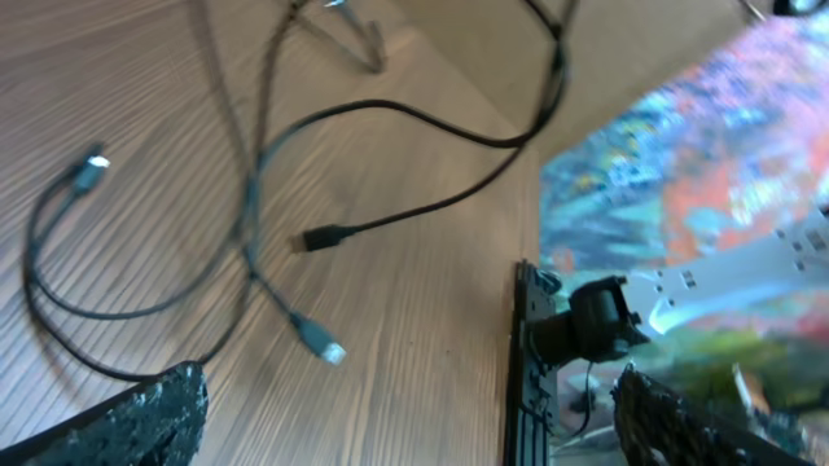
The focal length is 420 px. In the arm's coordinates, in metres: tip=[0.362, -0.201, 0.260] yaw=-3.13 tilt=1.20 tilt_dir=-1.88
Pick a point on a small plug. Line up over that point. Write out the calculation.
Small plug: pixel (317, 341)
Where the gripper would land: below the image
Error right in the image ~ 0.101 m
Error up in the image ~ 0.119 m
Image right, in the arm's axes = (cos(yaw), sin(yaw)) = (cos(-3.13), sin(-3.13)) = (-1.000, -0.012)
Image up, in the arm's axes = (-sin(yaw), cos(yaw)) = (0.012, -1.000)
Move = error right * image right + error up * image up = 0.101 * (-1.000, -0.012) + 0.119 * (0.012, -1.000) = (-0.100, -0.120) m
Goal = tip + move = (0.362, -0.201) + (-0.100, -0.120) = (0.262, -0.321) m
Distance to move = sqrt((-0.100)**2 + (-0.120)**2) = 0.156 m
Lined up to begin with (within 0.02 m)? 0.156 >= 0.02, so no
